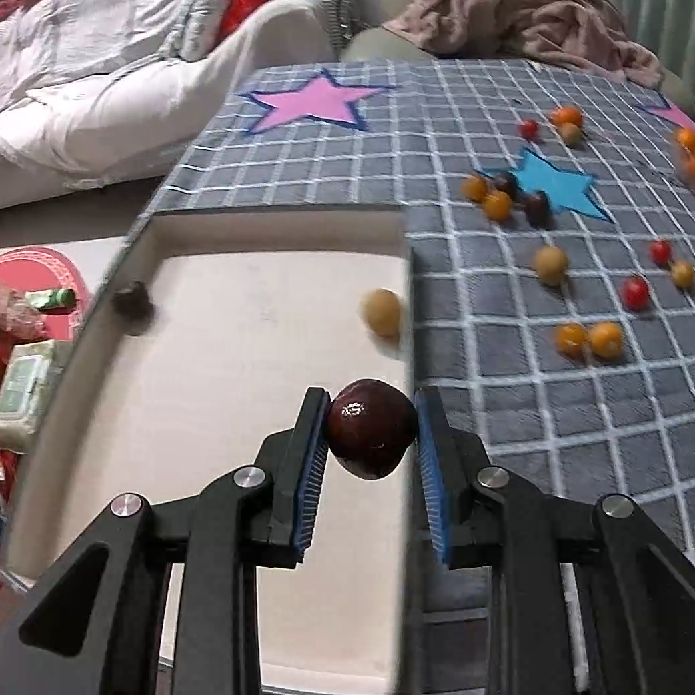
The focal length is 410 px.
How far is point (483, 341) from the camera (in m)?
0.246
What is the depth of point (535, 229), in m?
0.317
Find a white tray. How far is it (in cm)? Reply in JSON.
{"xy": [236, 371], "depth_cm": 23.4}
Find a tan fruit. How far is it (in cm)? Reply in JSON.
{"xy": [383, 313], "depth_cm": 23.6}
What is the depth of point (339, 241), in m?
0.302
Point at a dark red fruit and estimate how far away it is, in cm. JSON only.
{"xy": [371, 428], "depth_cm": 10.2}
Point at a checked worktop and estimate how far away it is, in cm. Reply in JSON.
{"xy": [669, 438], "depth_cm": 19.0}
